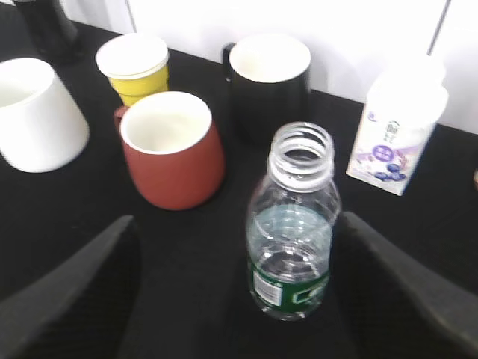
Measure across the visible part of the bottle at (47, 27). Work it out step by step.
Physical size ~ 5.6 cm
Edges: (31, 36), (68, 18)
Size in pixels = sqrt((68 - 31)**2 + (36 - 18)**2) = 41 px
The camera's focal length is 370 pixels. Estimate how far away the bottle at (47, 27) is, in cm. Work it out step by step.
Distance from the camera = focal length * physical size / size in pixels = 370 * 5.6 / 41 = 50.5 cm
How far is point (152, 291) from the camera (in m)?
0.292
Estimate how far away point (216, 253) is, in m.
0.307
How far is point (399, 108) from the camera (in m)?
0.276
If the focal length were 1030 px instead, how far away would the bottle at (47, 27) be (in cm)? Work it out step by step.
Distance from the camera = focal length * physical size / size in pixels = 1030 * 5.6 / 41 = 140.7 cm
